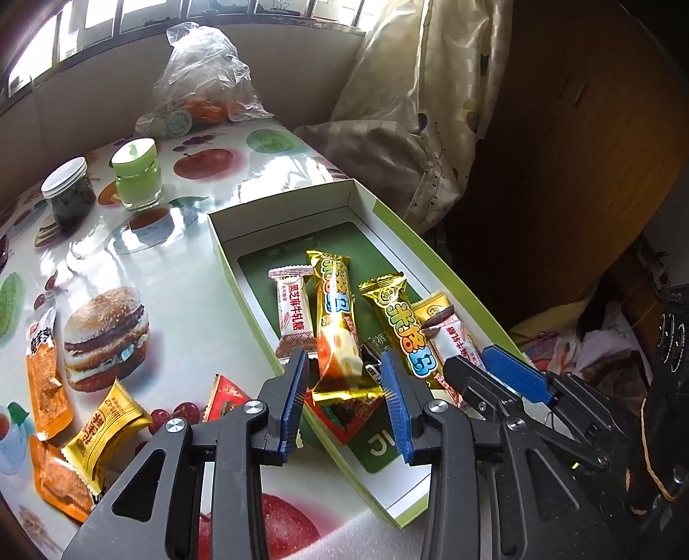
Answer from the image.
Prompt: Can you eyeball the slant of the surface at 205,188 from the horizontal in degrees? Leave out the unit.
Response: 0

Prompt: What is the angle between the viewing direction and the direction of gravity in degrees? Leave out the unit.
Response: 39

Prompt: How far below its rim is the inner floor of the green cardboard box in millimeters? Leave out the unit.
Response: 33

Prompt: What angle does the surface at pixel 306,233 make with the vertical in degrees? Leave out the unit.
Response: 85

